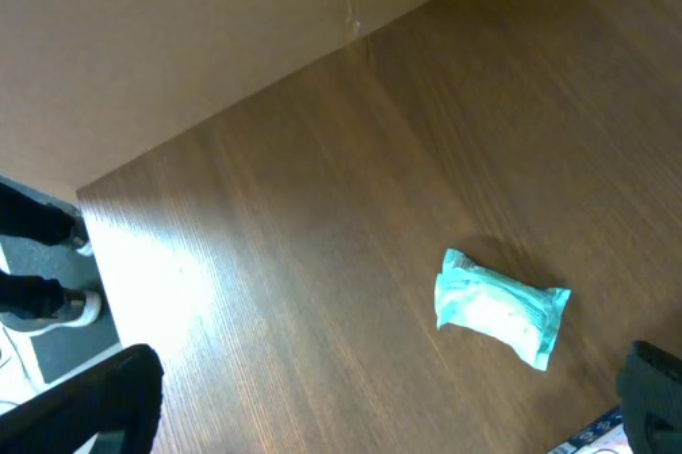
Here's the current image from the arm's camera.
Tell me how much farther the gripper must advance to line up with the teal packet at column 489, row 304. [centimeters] roughly 24.4 cm
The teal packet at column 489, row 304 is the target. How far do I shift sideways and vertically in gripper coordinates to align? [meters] 0.073 m to the right; 0.172 m down
